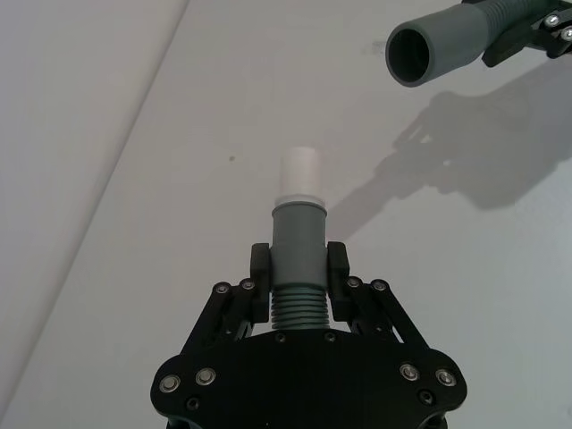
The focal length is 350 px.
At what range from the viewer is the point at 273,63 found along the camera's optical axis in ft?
1.16

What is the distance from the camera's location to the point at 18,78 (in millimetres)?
309

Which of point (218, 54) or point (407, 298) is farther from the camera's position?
point (218, 54)

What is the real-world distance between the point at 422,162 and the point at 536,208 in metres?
0.08

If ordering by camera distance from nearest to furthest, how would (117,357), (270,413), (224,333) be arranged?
(270,413) → (224,333) → (117,357)

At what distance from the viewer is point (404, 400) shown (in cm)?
9.4

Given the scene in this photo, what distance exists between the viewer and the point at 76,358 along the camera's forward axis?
0.991 feet

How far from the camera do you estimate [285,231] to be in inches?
6.23

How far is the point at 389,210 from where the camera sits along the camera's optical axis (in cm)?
26.8

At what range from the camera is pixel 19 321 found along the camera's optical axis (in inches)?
13.61

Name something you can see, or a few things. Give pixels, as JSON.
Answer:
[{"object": "open socket", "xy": [424, 52]}]

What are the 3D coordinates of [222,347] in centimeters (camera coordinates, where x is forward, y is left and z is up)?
(11.2, 2.0, -4.2)

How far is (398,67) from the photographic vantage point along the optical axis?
16.1 centimetres

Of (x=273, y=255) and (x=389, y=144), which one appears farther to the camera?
(x=389, y=144)

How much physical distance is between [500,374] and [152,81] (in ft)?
1.48

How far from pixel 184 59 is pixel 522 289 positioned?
397mm

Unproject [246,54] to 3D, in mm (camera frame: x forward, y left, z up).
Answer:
(373, 42, 171)

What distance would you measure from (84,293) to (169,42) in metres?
0.31
